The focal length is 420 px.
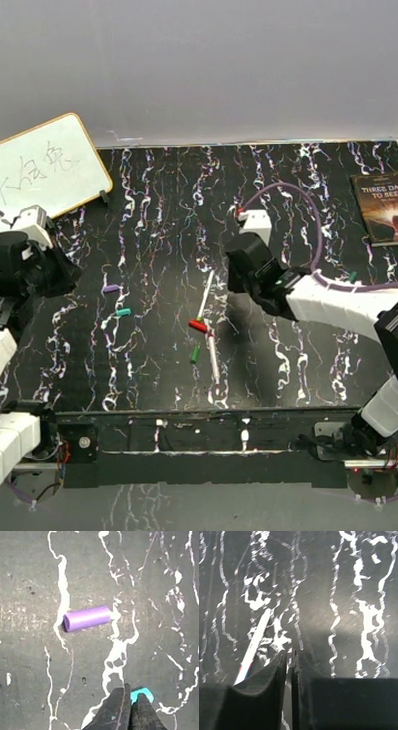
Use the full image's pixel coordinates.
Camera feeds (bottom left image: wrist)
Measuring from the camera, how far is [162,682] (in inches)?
12.24

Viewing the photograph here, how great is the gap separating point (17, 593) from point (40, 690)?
6.6 cm

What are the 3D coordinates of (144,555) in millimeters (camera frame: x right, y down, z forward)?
(34, -56, 312)

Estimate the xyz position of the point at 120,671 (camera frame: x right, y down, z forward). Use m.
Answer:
(0.016, 0.030, 0.300)

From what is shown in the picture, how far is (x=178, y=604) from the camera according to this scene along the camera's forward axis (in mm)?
319

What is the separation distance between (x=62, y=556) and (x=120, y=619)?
6.0 cm

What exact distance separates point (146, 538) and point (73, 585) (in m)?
0.068

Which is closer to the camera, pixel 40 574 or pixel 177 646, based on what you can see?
pixel 40 574

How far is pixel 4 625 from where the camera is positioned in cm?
27.6

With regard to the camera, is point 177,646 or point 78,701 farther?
point 177,646

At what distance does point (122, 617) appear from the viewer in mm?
303

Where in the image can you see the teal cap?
(142,695)

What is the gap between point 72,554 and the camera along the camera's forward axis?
294 mm

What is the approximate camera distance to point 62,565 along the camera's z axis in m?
0.291

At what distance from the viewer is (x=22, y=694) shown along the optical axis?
27.7 cm

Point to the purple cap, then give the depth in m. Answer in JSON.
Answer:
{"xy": [87, 619], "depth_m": 0.287}

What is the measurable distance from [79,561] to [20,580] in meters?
0.043

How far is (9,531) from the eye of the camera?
0.281 meters
